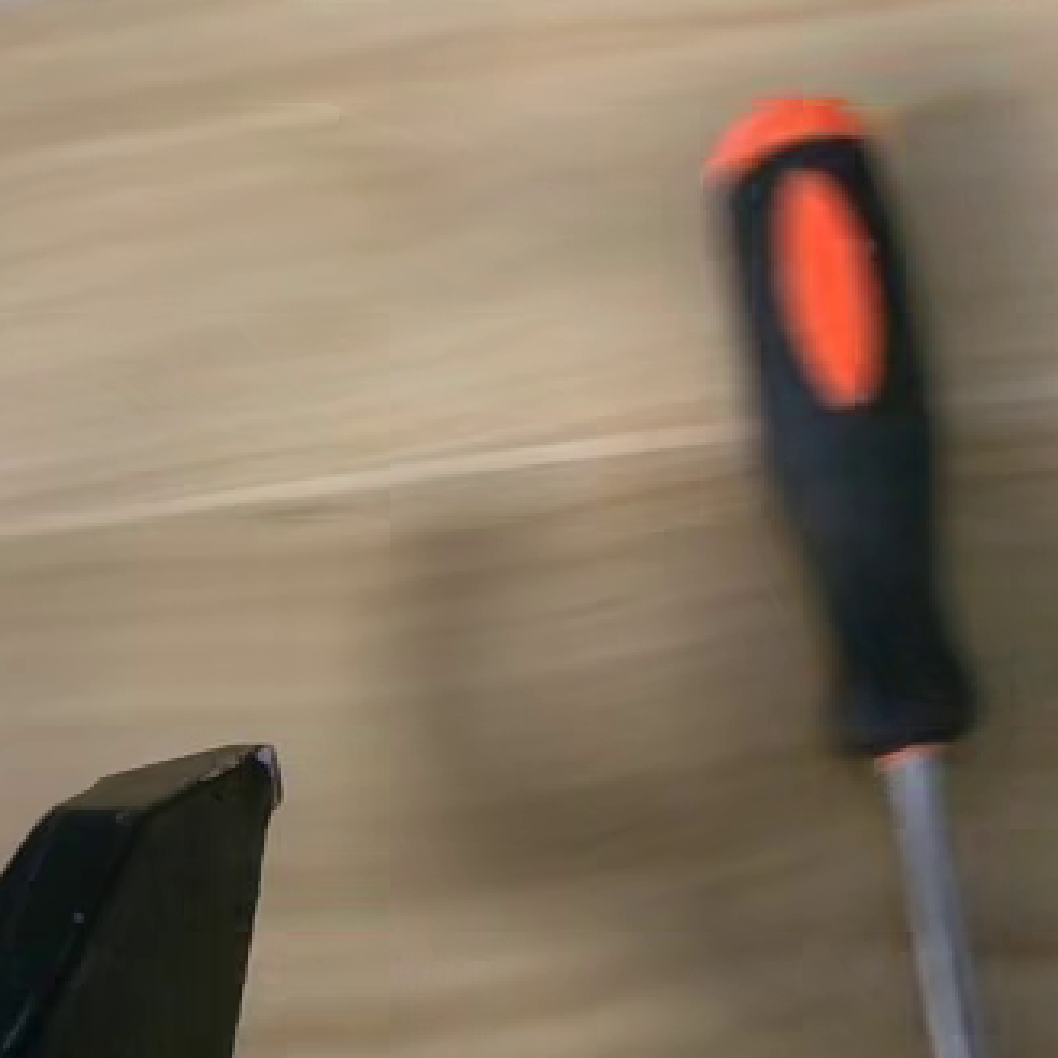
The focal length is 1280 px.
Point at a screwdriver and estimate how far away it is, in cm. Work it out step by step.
Pixel: (830, 333)
Opposite edges: (830, 714), (972, 685)
Span in pixels = √((972 - 830)² + (714 - 685)²) = 145 px
Real span ≈ 1.7 cm
Distance = focal length · real span / span in pixels = 1280 · 1.7 / 145 = 15.0 cm
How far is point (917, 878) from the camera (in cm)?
15.1
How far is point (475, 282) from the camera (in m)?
0.19
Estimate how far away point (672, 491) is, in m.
0.17
